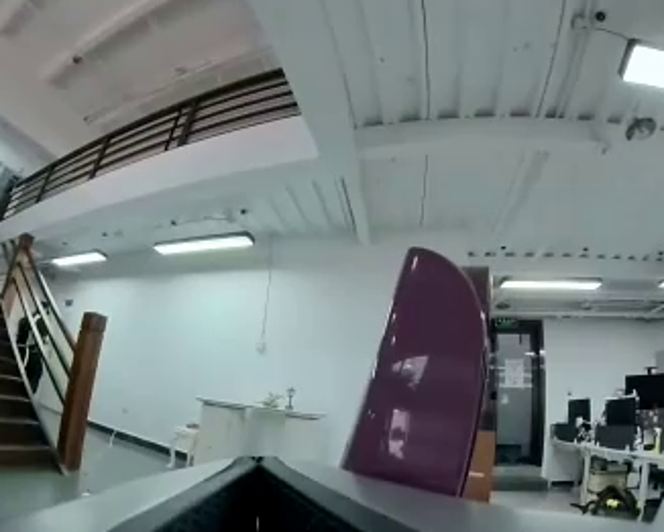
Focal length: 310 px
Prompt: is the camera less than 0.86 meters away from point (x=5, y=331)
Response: No.

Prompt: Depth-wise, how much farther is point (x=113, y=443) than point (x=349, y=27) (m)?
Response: 0.98 meters.

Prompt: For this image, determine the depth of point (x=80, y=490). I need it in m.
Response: 1.25 meters.

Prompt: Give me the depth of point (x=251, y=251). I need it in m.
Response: 3.37 meters.

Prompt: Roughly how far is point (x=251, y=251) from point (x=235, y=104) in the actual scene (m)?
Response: 1.54 meters.

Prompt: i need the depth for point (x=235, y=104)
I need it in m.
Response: 2.71 meters.

